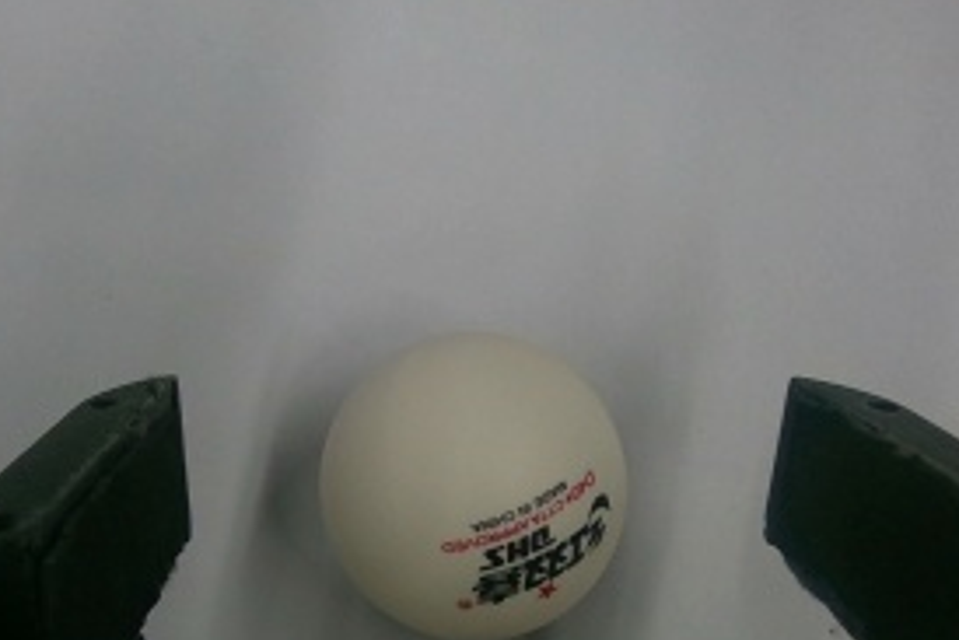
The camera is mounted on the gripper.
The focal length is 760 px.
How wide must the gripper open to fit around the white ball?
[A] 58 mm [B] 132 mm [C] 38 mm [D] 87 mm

[C]

